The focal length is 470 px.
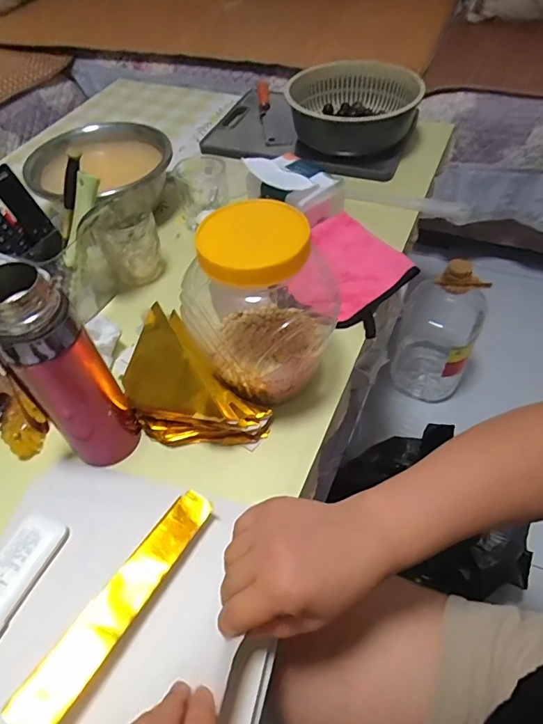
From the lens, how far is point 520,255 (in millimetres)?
1336

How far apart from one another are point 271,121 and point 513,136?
589 mm

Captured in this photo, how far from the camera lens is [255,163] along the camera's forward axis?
0.653 meters

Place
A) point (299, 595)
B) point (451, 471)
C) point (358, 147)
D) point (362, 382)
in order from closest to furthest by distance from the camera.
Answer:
point (299, 595)
point (451, 471)
point (358, 147)
point (362, 382)

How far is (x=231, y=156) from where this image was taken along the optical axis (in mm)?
844

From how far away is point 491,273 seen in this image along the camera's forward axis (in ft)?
4.290

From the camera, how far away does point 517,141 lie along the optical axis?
105.4 cm

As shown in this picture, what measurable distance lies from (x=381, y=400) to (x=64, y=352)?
2.690ft

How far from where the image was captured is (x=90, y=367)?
1.347ft

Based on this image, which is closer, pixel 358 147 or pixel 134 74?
pixel 358 147

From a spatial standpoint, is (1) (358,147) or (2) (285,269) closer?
(2) (285,269)

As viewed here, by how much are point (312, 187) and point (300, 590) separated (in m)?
0.503

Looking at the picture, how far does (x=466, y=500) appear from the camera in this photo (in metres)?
0.348

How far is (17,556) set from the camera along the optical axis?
40.0 cm

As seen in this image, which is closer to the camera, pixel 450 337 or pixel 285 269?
pixel 285 269

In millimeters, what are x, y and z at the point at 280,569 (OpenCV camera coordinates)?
(5, 129, 294)

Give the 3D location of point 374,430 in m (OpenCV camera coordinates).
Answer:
(0.241, 0.160, 1.099)

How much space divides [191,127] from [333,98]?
0.275 meters

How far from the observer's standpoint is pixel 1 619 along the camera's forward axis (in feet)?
1.233

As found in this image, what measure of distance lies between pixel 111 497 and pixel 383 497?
0.870 ft

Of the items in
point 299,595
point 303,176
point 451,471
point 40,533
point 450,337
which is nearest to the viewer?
point 299,595

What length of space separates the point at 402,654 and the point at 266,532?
20.7 cm

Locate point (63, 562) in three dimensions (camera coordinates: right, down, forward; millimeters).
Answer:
(-187, 180, 425)
